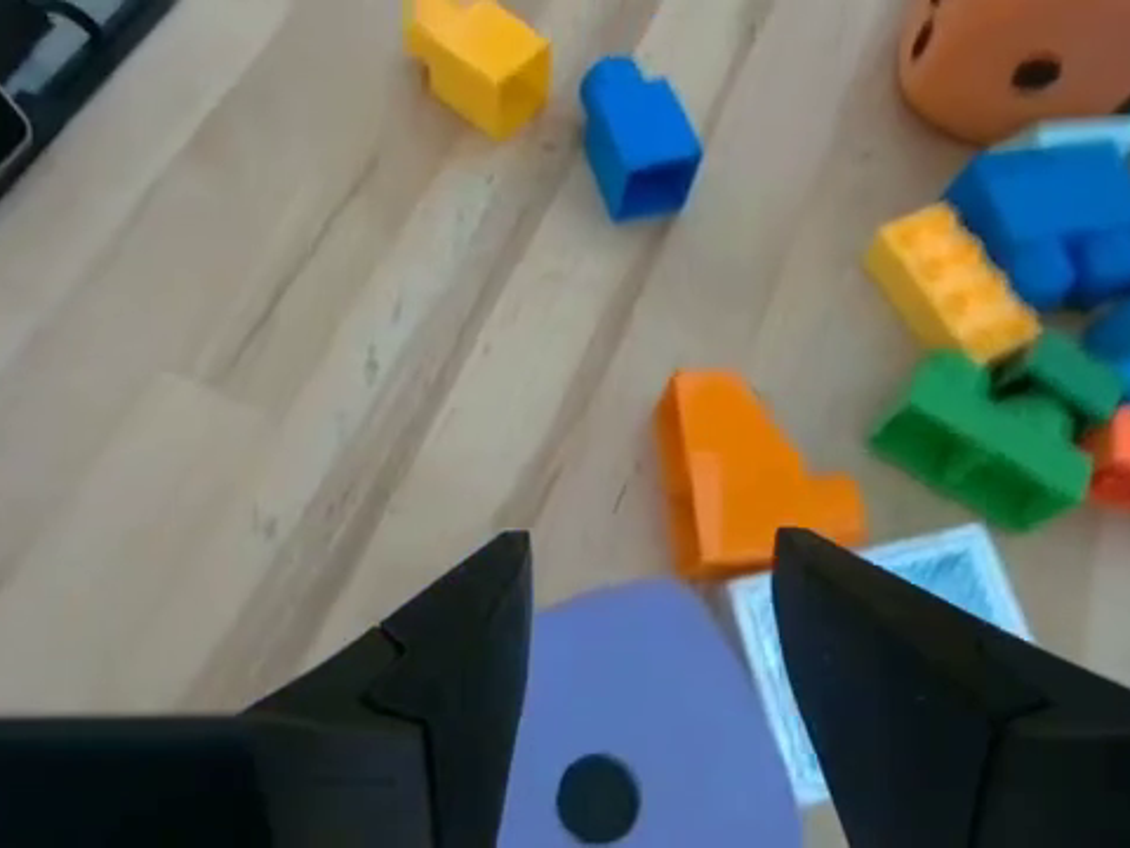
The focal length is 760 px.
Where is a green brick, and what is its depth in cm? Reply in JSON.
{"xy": [982, 446], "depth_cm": 24.6}
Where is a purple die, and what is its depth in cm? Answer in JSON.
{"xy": [648, 762], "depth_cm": 15.9}
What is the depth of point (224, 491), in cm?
24.9
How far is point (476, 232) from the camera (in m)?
0.295
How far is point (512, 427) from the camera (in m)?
0.267
